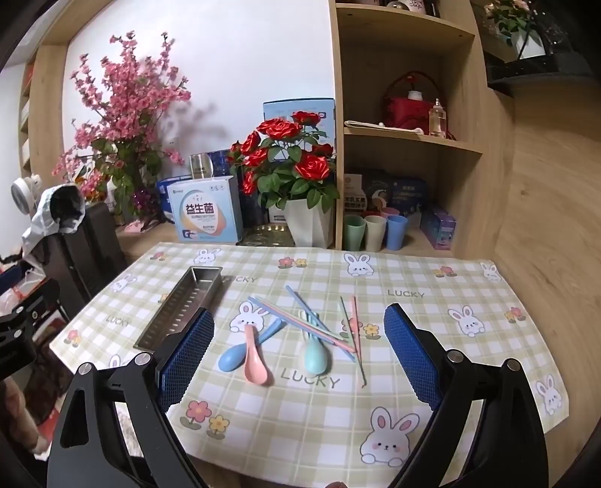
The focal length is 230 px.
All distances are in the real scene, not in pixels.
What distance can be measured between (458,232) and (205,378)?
80.8 centimetres

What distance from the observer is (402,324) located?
90 mm

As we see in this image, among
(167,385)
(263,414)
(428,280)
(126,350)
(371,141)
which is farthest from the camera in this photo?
(371,141)

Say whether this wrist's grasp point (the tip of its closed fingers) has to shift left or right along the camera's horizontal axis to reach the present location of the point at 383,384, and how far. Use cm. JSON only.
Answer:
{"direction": "right", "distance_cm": 13.6}

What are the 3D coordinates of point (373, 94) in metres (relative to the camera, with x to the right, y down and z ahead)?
(0.288, -0.585, 0.698)

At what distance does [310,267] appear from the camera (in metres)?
0.616

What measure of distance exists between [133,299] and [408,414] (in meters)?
0.660

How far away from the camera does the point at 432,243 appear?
733mm

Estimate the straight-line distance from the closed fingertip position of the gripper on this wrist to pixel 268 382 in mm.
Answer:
264

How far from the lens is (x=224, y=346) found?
0.389m

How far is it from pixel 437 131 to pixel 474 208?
0.838 feet

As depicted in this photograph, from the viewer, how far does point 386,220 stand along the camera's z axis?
0.687 m

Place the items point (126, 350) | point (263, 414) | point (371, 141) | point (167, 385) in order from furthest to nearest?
point (371, 141) > point (126, 350) > point (263, 414) > point (167, 385)

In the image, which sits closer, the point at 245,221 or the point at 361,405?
the point at 361,405

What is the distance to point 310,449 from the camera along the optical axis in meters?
0.221

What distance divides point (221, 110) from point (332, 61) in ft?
1.721

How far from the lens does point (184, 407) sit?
0.878 ft

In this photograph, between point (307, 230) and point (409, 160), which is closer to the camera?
point (307, 230)

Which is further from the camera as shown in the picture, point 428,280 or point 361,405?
point 428,280

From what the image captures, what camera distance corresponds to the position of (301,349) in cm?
38.1

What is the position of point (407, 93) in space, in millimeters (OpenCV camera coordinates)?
(402, -565, 632)

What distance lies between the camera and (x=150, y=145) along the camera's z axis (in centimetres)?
90.0

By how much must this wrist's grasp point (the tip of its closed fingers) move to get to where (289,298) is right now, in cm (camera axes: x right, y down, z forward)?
(-1.6, 7.4, 37.9)

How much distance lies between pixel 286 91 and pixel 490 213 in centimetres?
87.1

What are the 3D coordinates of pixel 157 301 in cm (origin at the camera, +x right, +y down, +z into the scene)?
(-34.9, 13.1, 49.6)

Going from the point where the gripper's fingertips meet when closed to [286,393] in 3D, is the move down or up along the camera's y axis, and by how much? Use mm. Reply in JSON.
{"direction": "down", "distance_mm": 183}

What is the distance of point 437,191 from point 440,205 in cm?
7.0
